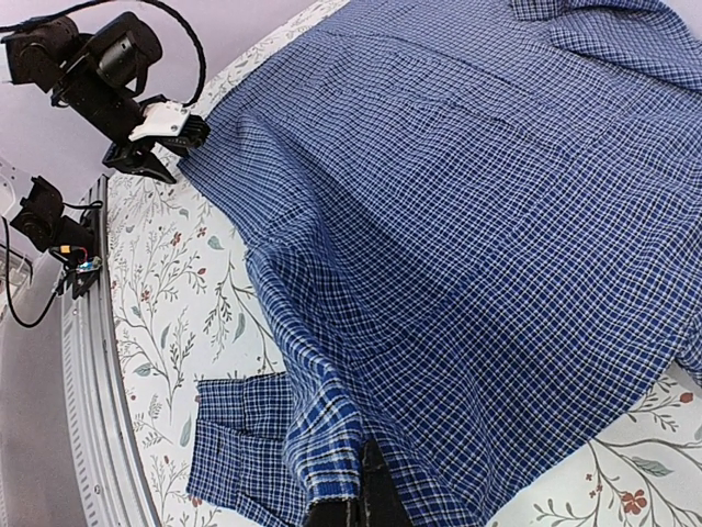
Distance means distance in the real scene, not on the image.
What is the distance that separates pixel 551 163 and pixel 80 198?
2.800ft

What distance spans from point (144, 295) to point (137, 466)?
19.5cm

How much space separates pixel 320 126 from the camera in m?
0.39

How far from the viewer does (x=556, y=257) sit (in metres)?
0.22

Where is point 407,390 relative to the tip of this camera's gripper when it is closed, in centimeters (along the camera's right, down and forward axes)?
(3.0, 2.2, 11.2)

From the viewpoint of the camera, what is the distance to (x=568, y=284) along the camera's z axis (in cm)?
20.8

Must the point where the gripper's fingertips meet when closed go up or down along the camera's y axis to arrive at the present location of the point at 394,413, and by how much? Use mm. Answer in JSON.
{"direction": "down", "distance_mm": 32}

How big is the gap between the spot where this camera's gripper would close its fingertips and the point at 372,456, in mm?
14

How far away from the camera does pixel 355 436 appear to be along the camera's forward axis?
8.8 centimetres

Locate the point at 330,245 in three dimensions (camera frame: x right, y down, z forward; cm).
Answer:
(-1.7, -1.2, 28.7)

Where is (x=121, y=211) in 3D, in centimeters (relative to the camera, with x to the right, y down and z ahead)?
(-37.8, -8.1, 52.6)

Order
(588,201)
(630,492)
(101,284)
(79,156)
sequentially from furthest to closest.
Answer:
(79,156), (101,284), (588,201), (630,492)

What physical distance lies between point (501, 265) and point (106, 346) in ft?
1.45

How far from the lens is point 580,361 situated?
0.605 feet

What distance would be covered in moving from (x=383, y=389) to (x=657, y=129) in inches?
11.36

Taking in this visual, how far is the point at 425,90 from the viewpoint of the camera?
35.0cm

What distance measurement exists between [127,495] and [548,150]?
49.5 cm

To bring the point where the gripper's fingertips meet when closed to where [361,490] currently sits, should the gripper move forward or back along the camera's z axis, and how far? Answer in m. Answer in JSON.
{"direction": "back", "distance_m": 0.024}

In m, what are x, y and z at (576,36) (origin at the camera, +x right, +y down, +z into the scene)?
(0.217, -0.218, 0.273)

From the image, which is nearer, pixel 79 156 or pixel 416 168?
pixel 416 168

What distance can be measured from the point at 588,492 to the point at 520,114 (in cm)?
28.6

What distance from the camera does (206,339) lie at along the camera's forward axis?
32.0 centimetres

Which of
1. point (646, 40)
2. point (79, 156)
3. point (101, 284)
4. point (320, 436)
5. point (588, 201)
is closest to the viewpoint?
point (320, 436)

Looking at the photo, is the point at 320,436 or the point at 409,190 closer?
the point at 320,436

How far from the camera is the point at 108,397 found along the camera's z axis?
344mm

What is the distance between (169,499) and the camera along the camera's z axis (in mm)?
257

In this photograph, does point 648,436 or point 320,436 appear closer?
point 320,436
